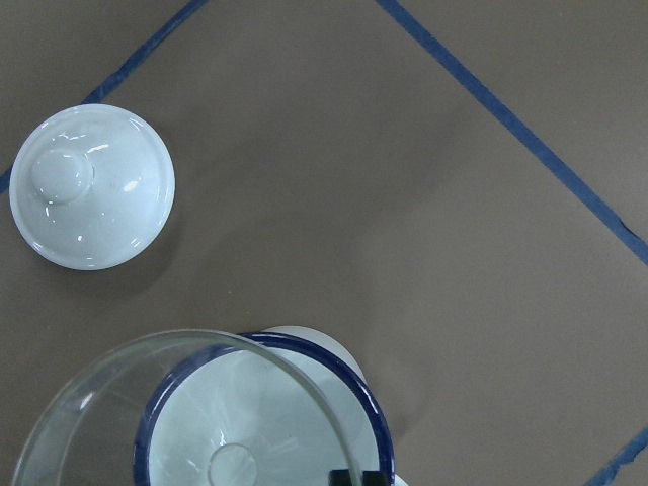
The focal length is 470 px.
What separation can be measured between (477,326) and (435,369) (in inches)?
1.44

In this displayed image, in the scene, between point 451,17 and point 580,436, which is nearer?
point 580,436

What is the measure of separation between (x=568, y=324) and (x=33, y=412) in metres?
0.342

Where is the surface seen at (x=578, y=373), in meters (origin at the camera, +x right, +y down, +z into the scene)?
(0.154, 0.077, 0.285)

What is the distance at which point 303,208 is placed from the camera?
0.302 metres

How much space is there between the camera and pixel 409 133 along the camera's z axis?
30.2 cm

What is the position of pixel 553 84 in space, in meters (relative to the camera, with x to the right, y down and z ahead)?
(0.146, -0.103, 0.299)

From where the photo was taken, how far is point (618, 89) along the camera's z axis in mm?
297

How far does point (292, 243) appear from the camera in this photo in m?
0.301

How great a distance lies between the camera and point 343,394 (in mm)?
211

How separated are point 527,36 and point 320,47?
0.133m

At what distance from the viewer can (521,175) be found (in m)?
0.296

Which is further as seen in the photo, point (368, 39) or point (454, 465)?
point (368, 39)

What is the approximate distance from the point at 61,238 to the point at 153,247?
5.3 centimetres

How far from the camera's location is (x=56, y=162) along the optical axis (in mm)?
266

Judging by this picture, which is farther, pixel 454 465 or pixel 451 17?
pixel 451 17

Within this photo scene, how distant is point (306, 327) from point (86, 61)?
0.233 metres

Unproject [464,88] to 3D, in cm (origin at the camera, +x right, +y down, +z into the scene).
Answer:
(9.0, -10.1, 30.2)

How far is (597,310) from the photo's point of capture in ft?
0.943

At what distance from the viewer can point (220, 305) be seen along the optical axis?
30.1cm

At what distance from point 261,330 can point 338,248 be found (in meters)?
0.070
